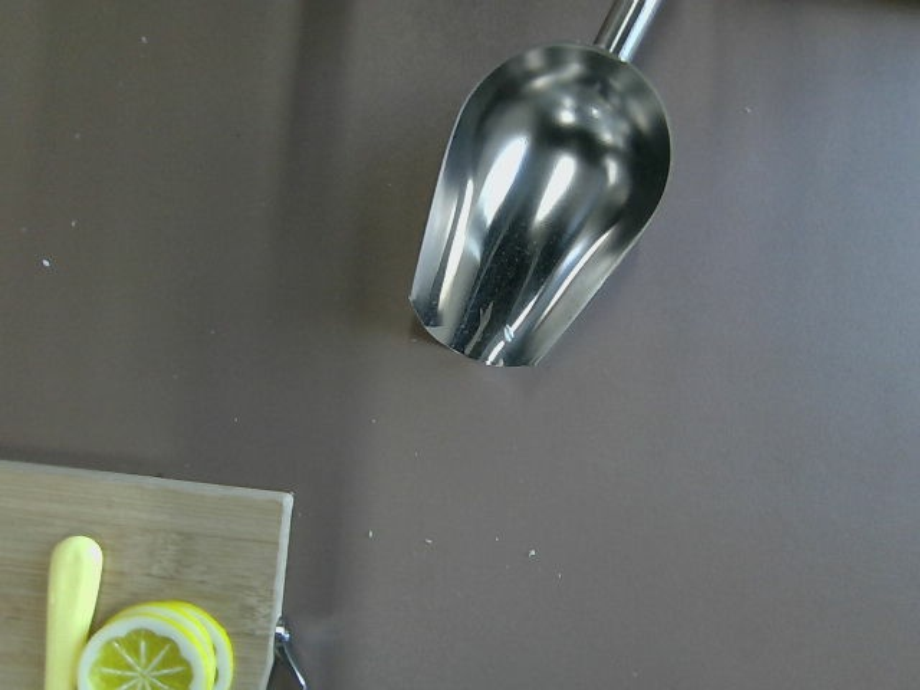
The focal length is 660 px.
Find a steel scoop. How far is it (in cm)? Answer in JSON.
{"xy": [557, 158], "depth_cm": 30.8}
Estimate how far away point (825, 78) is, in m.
0.333
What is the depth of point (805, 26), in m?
0.333
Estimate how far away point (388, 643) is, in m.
0.329
